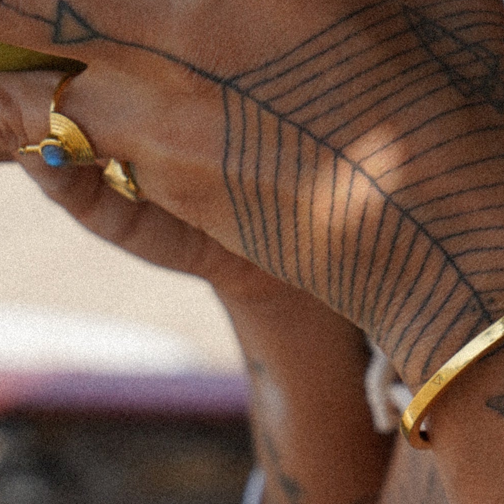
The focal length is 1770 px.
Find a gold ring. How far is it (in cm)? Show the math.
Pixel: (62, 137)
Endpoints: (59, 79), (65, 165)
Size in the image = √((65 − 59)² + (165 − 79)²) = 86 px
True size ≈ 1.8 cm
Depth = focal length × true size ÷ size in the image = 1770 × 1.8 ÷ 86 = 37.0 cm
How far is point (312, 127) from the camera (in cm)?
36.0
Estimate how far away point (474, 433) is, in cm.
35.8
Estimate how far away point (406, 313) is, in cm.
36.4
